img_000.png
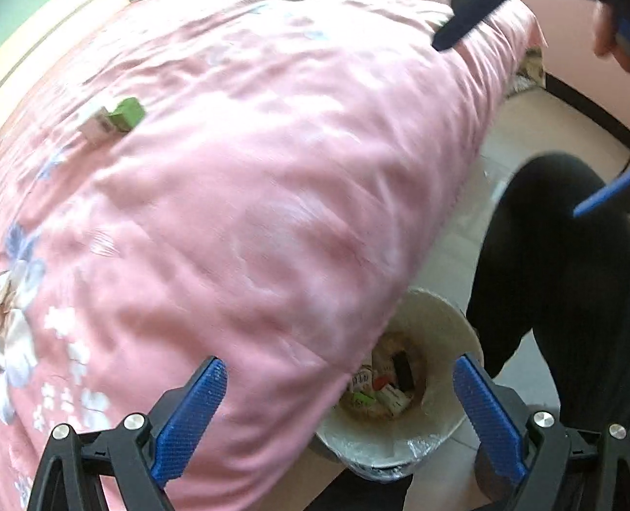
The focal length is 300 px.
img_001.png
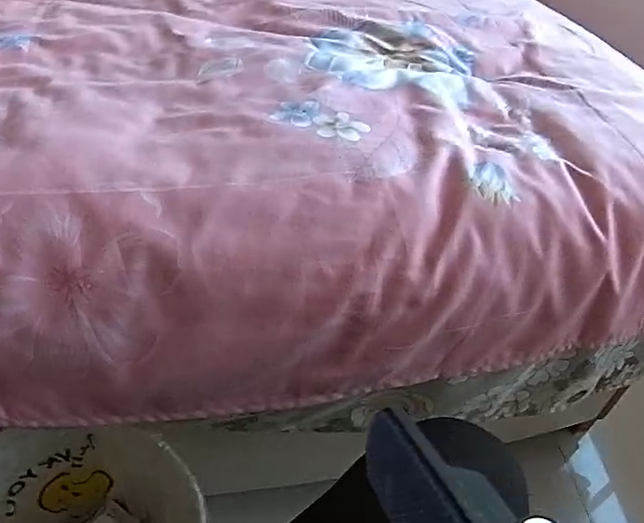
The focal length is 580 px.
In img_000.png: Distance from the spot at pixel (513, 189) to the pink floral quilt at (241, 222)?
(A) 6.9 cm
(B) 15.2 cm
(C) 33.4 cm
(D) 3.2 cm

C

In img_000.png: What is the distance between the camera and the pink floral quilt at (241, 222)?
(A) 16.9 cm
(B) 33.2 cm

A

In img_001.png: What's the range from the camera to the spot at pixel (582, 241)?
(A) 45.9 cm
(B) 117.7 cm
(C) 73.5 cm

A

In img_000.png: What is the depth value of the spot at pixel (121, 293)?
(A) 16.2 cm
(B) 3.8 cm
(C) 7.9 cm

A

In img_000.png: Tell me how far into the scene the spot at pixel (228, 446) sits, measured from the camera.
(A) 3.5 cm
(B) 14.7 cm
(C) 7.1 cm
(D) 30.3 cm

B

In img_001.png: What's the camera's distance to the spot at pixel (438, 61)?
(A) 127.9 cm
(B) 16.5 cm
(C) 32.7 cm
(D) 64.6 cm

D

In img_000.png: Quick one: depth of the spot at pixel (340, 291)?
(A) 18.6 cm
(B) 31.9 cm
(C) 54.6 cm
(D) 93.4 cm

A

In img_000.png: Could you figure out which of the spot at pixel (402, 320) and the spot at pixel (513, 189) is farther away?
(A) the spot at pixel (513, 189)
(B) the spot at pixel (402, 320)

B

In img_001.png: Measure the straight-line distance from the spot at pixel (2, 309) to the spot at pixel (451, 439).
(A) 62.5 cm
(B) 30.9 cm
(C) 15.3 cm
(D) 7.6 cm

B

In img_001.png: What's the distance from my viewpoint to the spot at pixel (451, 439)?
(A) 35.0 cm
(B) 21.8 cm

A

